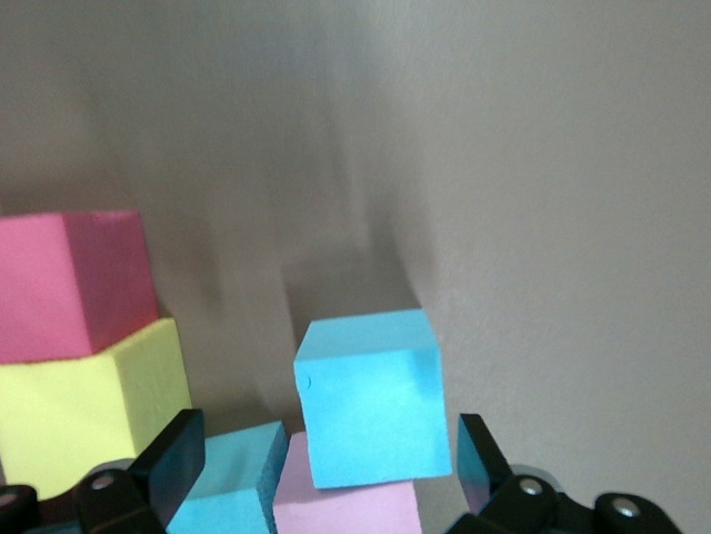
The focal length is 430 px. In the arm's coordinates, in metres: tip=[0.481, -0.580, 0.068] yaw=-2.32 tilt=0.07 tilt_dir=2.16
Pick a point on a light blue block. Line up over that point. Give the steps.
Light blue block: at (372, 398)
Spot straight below the gripper: (333, 427)
Offset right in the picture ≈ 0.017 m
Offset up in the picture ≈ 0.011 m
Picture right, in the arm's axes = (cos(yaw), sin(yaw)) = (cos(-2.32), sin(-2.32)) = (-0.681, -0.732)
Picture up, in the arm's axes = (-sin(yaw), cos(yaw)) = (0.732, -0.681)
Move = offset right * picture right + offset up * picture up = 0.017 * (-0.681, -0.732) + 0.011 * (0.732, -0.681) = (-0.004, -0.020) m
Goal = tip + move = (0.481, -0.580) + (-0.004, -0.020) = (0.477, -0.600) m
Distance to move = sqrt((-0.004)^2 + (-0.020)^2) = 0.02040 m
Lined up before moving (within 0.02 m)? 0.02040 >= 0.02, so no
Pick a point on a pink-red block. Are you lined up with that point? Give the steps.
Pink-red block: at (72, 278)
Spot straight below the gripper: (333, 427)
Offset right in the picture ≈ -0.105 m
Offset up in the picture ≈ 0.059 m
Picture right, in the arm's axes = (cos(yaw), sin(yaw)) = (cos(-2.32), sin(-2.32)) = (-0.681, -0.732)
Picture up, in the arm's axes = (-sin(yaw), cos(yaw)) = (0.732, -0.681)
Move = offset right * picture right + offset up * picture up = -0.105 * (-0.681, -0.732) + 0.059 * (0.732, -0.681) = (0.115, 0.037) m
Goal = tip + move = (0.481, -0.580) + (0.115, 0.037) = (0.596, -0.543) m
Distance to move = sqrt(0.115^2 + 0.037^2) = 0.121 m
Lined up (within 0.02 m)? 0.121 >= 0.02, so no
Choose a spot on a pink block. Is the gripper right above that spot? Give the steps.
Pink block: at (344, 507)
Spot straight below the gripper: (333, 427)
Offset right in the picture ≈ 0.004 m
Offset up in the picture ≈ -0.033 m
Picture right, in the arm's axes = (cos(yaw), sin(yaw)) = (cos(-2.32), sin(-2.32)) = (-0.681, -0.732)
Picture up, in the arm's axes = (-sin(yaw), cos(yaw)) = (0.732, -0.681)
Move = offset right * picture right + offset up * picture up = 0.004 * (-0.681, -0.732) + (-0.033) * (0.732, -0.681) = (-0.027, 0.020) m
Goal = tip + move = (0.481, -0.580) + (-0.027, 0.020) = (0.454, -0.560) m
Distance to move = sqrt((-0.027)^2 + 0.020^2) = 0.034 m
Lined up (within 0.02 m)? 0.034 >= 0.02, so no
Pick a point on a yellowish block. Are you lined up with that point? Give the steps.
Yellowish block: at (89, 405)
Spot straight below the gripper: (333, 427)
Offset right in the picture ≈ -0.102 m
Offset up in the picture ≈ 0.006 m
Picture right, in the arm's axes = (cos(yaw), sin(yaw)) = (cos(-2.32), sin(-2.32)) = (-0.681, -0.732)
Picture up, in the arm's axes = (-sin(yaw), cos(yaw)) = (0.732, -0.681)
Move = offset right * picture right + offset up * picture up = -0.102 * (-0.681, -0.732) + 0.006 * (0.732, -0.681) = (0.074, 0.071) m
Goal = tip + move = (0.481, -0.580) + (0.074, 0.071) = (0.555, -0.509) m
Distance to move = sqrt(0.074^2 + 0.071^2) = 0.103 m
Lined up (within 0.02 m)? 0.103 >= 0.02, so no
